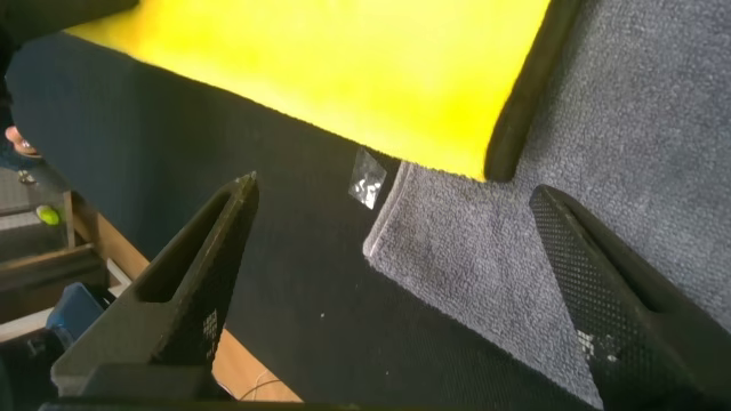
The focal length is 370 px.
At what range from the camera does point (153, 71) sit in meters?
0.288

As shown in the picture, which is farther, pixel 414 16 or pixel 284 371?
pixel 284 371

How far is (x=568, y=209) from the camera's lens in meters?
0.106

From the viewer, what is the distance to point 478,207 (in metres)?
0.158

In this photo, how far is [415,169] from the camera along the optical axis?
0.561 feet

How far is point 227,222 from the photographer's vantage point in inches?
3.90

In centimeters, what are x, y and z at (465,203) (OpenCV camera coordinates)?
(4.4, -0.3, 16.0)

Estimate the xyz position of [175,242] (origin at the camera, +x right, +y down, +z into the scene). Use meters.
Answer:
(-0.046, 0.008, 0.091)

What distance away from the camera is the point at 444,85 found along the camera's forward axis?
0.144m

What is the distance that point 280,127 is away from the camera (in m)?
0.221

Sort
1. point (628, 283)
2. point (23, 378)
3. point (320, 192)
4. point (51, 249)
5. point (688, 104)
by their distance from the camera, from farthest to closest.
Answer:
point (51, 249)
point (23, 378)
point (320, 192)
point (688, 104)
point (628, 283)

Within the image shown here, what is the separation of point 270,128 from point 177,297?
16.4 cm

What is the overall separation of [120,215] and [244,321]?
199 millimetres

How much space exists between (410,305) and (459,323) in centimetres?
2.7

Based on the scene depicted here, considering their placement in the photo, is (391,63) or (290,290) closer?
(391,63)

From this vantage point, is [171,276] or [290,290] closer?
[171,276]

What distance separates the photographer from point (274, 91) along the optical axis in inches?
7.50

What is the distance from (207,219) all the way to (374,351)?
148 millimetres

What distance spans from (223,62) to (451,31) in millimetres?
130

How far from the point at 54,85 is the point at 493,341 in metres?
0.505

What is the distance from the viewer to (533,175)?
0.143 meters

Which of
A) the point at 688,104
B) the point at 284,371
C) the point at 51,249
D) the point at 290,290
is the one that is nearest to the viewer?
the point at 688,104

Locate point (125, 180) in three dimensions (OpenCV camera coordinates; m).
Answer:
(-0.230, -0.028, 0.356)
